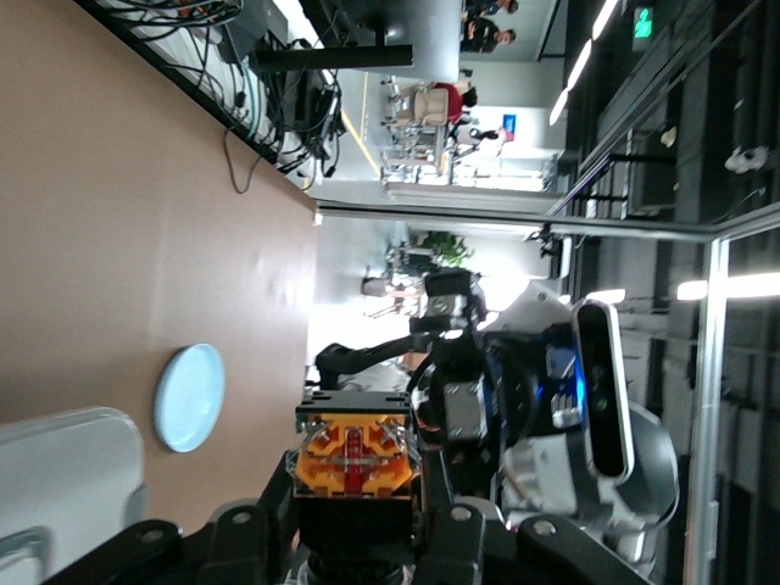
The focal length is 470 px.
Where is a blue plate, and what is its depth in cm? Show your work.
Position in the image: (190, 390)
Opposite edges: (178, 451), (200, 344)
Apparent size = sqrt((200 - 178)^2 + (451 - 344)^2) = 109 px
Actual size ≈ 18.2 cm
Depth = focal length * actual size / apparent size = 470 * 18.2 / 109 = 78.5 cm
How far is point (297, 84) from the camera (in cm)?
108.9
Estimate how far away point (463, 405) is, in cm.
27.1
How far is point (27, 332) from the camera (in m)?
0.501
